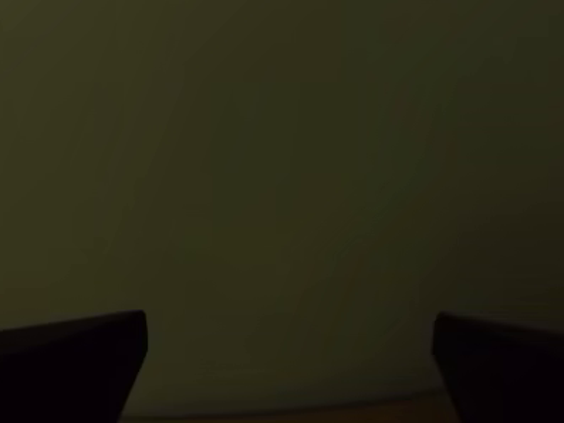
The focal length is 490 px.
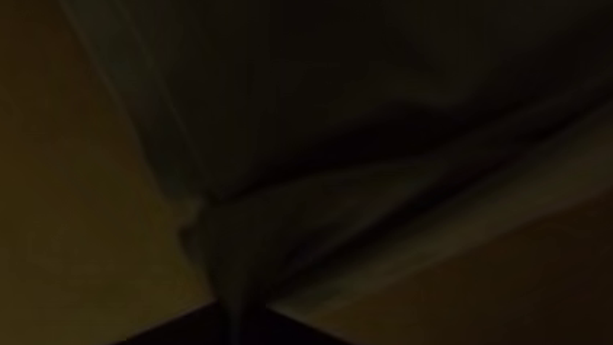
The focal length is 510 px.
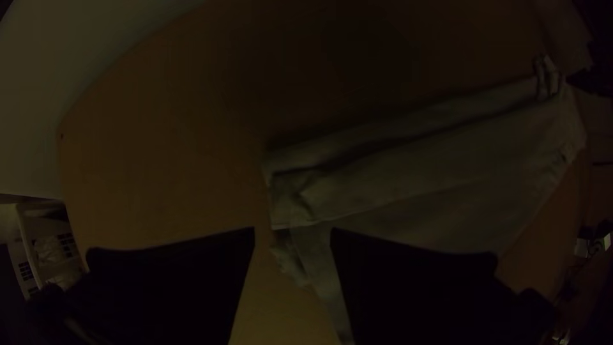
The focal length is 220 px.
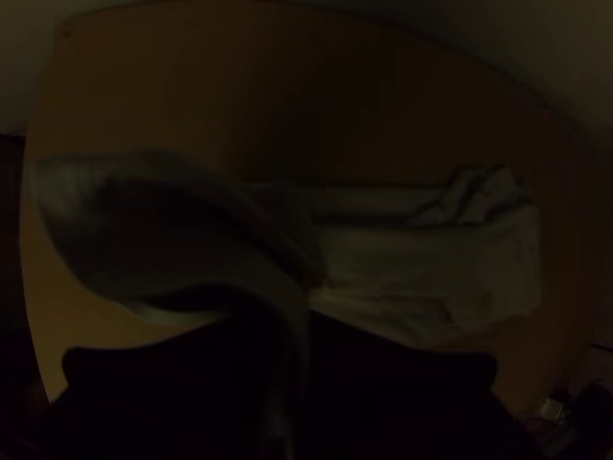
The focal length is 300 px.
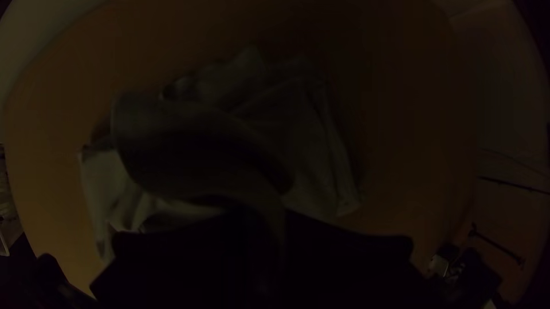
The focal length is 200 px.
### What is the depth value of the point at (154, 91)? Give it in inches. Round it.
7 inches

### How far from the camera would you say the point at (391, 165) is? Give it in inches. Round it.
10 inches

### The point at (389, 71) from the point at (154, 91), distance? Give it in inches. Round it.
13 inches

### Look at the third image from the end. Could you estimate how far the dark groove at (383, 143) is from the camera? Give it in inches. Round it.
6 inches

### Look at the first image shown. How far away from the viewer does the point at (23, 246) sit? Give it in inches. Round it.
18 inches

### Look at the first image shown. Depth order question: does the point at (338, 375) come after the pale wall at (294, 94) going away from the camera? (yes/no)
Yes

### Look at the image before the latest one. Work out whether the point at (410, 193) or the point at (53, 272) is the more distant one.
The point at (410, 193)

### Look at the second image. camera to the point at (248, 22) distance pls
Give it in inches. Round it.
4 inches

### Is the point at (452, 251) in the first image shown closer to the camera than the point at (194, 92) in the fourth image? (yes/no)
No

